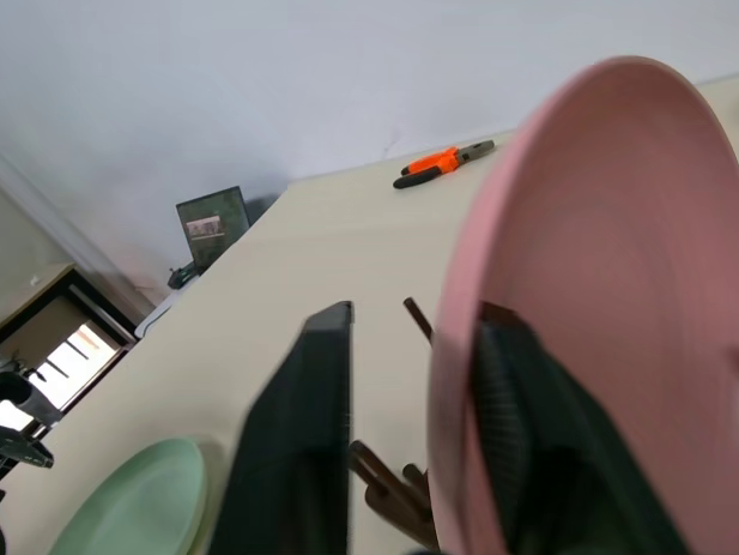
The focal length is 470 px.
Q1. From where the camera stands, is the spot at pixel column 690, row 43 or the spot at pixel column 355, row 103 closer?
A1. the spot at pixel column 690, row 43

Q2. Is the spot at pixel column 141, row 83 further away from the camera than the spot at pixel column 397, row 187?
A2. yes

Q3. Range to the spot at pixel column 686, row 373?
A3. 18cm

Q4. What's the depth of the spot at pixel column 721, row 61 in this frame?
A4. 46cm

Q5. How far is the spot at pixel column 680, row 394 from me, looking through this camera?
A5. 18cm

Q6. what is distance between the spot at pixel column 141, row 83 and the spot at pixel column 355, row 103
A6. 52cm

